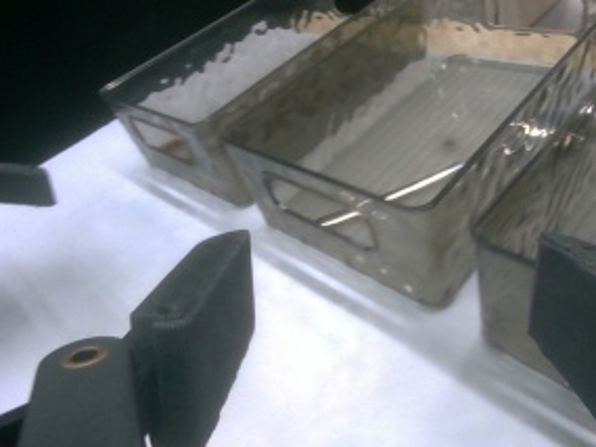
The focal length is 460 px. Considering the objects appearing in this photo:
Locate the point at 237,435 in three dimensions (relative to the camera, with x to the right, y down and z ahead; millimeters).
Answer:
(-29, 104, 225)

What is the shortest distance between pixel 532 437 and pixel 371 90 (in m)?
0.294

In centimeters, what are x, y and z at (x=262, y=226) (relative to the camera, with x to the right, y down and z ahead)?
(-2.4, 0.2, 33.3)

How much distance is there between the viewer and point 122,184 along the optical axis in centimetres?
43.5

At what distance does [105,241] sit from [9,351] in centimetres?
9.9

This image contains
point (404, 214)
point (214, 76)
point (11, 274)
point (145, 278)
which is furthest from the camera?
point (214, 76)

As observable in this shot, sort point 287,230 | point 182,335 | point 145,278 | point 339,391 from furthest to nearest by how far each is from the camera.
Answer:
point 145,278 → point 287,230 → point 339,391 → point 182,335

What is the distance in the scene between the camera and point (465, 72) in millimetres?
400

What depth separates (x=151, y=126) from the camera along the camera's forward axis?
0.365 m

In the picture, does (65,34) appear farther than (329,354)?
Yes

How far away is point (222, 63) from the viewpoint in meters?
0.471

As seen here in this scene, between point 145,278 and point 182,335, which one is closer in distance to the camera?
point 182,335

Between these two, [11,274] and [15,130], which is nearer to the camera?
[11,274]

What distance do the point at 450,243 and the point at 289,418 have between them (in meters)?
0.116

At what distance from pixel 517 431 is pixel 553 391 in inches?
0.98

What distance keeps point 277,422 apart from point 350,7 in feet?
1.427

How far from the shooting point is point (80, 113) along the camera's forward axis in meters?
0.599

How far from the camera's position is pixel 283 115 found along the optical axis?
31.6 centimetres

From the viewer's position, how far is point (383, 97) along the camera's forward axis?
1.301 feet

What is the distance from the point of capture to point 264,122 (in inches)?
12.02

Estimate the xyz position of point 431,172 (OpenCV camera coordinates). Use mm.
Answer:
(95, -36, 315)

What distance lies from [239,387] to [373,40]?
0.285 m

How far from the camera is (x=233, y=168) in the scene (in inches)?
13.16
